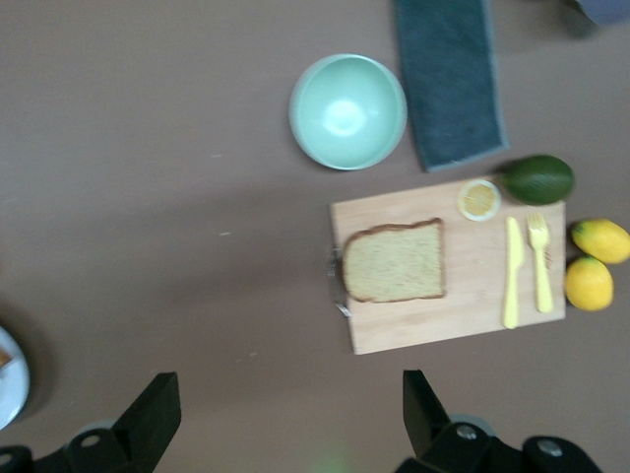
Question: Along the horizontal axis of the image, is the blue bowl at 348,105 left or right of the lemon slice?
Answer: Left.

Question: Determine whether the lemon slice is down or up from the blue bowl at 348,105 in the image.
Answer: Down.

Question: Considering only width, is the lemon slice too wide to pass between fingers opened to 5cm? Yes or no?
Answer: Yes.

